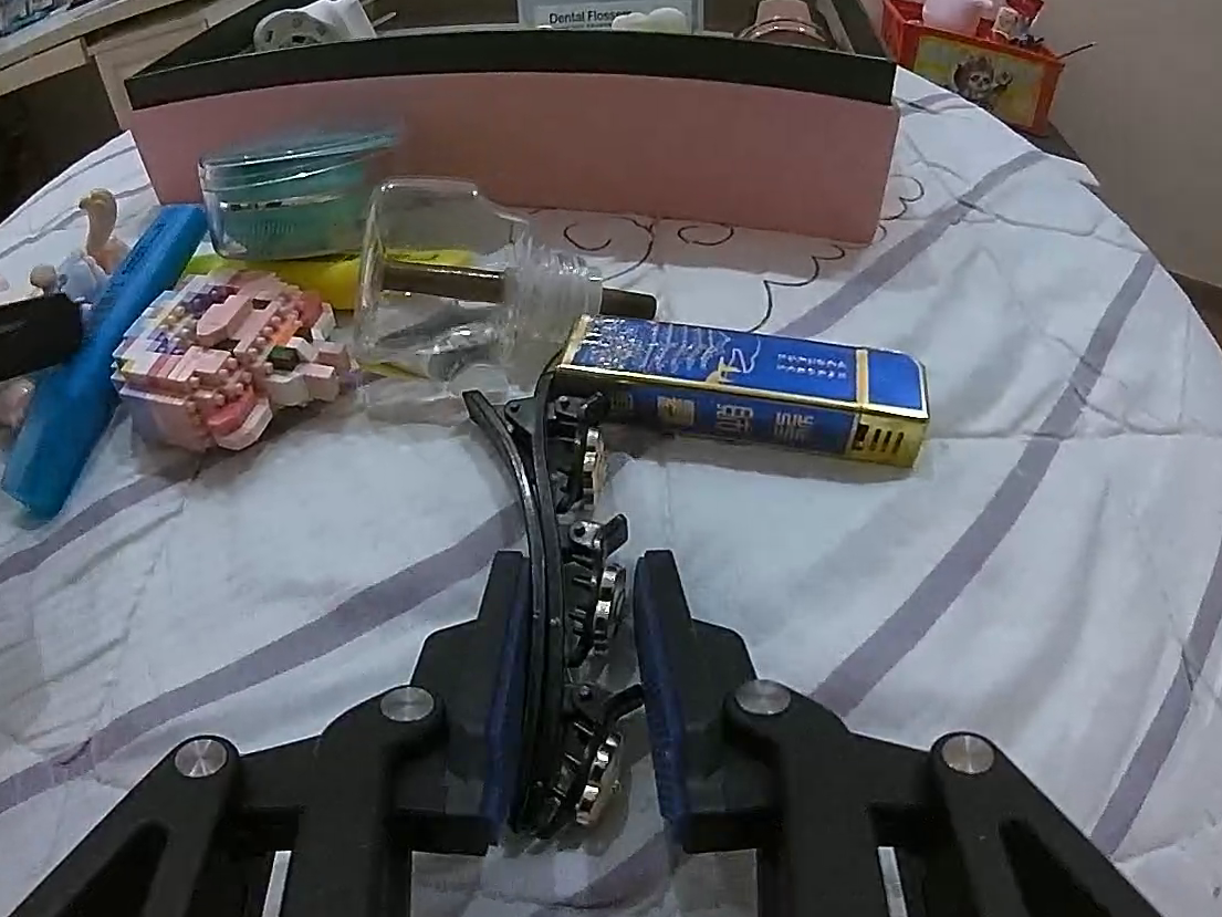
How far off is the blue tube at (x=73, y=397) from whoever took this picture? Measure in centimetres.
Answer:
Close to 14.2 cm.
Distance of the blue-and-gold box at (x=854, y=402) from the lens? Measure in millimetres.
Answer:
Depth: 128 mm.
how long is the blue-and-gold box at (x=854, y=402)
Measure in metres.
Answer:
Around 0.077 m long.
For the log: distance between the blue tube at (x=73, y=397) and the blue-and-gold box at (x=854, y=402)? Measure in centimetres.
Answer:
Best guess: 18.7 cm.
